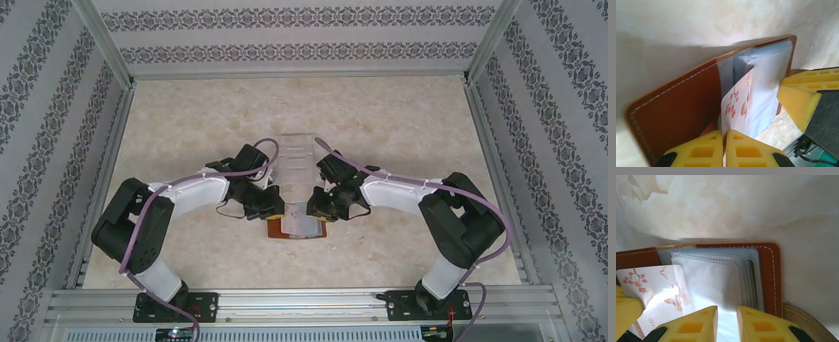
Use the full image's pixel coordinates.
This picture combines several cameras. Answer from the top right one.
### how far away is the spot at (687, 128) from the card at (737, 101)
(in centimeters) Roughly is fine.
4 cm

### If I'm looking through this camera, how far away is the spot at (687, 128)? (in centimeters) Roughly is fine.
10 cm

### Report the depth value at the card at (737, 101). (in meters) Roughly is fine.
0.10 m

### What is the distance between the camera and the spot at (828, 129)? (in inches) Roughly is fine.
4 in

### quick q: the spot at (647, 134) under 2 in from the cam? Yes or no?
No

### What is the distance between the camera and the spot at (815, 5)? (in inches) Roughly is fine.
6 in

